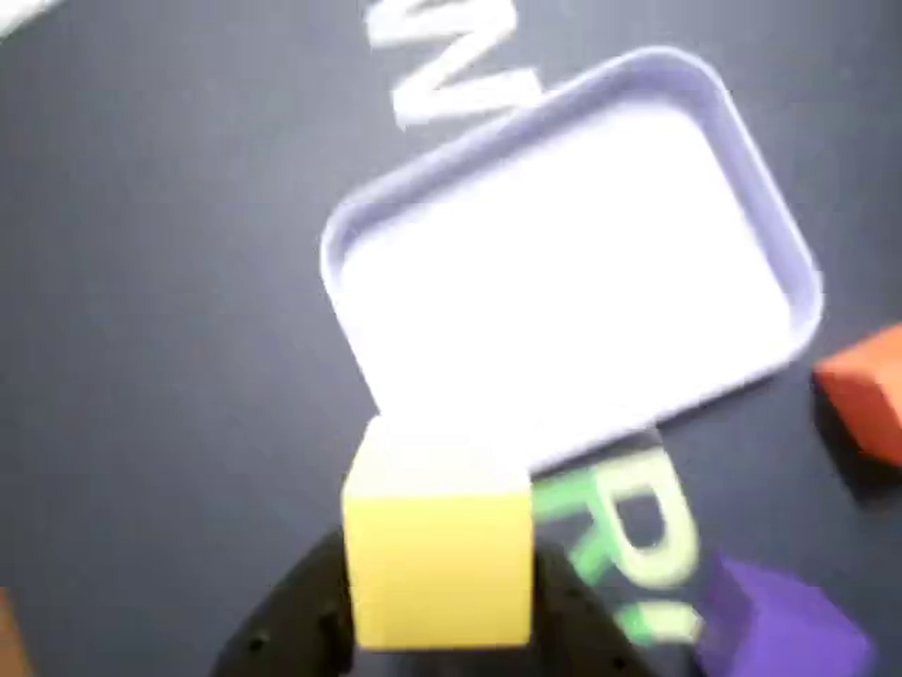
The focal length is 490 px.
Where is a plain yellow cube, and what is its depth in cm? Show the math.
Position in the image: (439, 557)
Edge pixels: (345, 534), (532, 530)
Apparent size = √((532 - 345)² + (534 - 530)²) = 187 px
True size ≈ 3.4 cm
Depth = focal length · true size / apparent size = 490 · 3.4 / 187 = 8.9 cm
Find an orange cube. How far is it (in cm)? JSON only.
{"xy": [867, 388], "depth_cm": 12.6}
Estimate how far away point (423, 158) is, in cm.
15.5
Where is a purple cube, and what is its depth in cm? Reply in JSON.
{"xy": [782, 626], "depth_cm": 12.1}
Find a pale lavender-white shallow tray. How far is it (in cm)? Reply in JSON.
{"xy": [768, 240], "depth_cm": 14.6}
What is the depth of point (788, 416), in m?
0.149
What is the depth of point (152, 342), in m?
0.166
